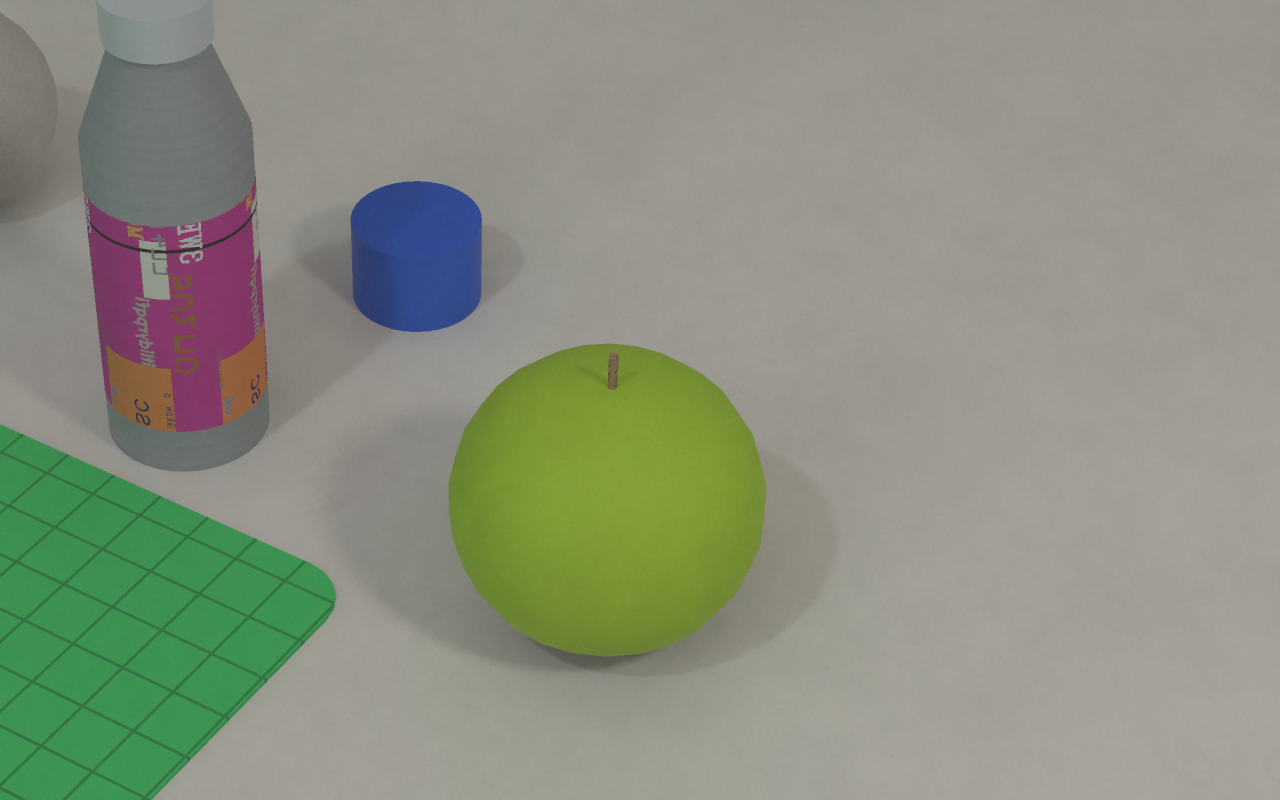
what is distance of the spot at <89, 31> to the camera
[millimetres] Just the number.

957

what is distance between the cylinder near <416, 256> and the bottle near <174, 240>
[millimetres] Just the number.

105

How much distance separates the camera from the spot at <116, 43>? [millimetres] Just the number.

702

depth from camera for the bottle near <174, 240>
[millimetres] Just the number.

729

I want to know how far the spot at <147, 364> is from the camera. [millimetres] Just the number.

757

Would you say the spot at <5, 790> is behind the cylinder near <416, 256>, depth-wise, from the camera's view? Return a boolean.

False

